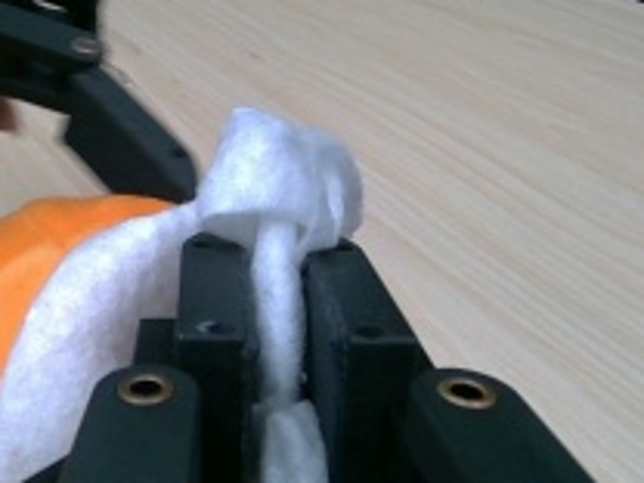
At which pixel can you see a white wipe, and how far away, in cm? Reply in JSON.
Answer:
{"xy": [283, 187], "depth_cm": 9.6}

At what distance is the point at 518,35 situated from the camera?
0.472 metres

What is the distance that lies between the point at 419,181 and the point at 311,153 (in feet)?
0.807

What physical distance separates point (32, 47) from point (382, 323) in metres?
0.117

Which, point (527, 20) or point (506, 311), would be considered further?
point (527, 20)

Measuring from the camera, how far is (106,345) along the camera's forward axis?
0.297 ft

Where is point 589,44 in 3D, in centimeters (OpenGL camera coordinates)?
(16.8, 12.7, -46.8)

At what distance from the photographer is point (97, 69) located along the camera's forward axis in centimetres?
16.1

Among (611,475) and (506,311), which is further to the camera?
(506,311)

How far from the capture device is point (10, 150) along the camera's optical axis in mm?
351

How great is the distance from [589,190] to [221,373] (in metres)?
0.314

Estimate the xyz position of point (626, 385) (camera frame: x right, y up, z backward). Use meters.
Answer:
(0.108, -0.052, -0.269)

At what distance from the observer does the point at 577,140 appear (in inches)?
15.12

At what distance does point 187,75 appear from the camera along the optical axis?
418 millimetres

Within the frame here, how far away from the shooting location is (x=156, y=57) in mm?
435

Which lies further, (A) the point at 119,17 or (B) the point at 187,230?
(A) the point at 119,17

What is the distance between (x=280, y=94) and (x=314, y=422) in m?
0.341

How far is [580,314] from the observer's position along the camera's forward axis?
0.292 meters
